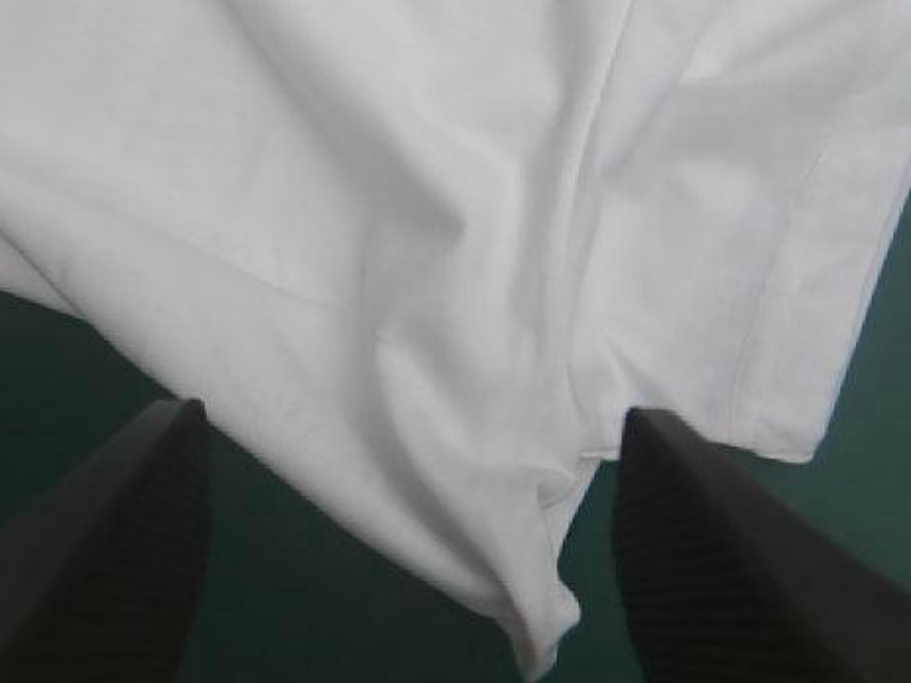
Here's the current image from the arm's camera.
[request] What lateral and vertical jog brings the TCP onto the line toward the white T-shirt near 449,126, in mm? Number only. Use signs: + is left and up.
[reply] -11, 5
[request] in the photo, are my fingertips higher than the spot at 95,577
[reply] yes
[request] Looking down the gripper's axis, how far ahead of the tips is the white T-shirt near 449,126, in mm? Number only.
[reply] 145
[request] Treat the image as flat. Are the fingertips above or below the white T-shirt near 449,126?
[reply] below
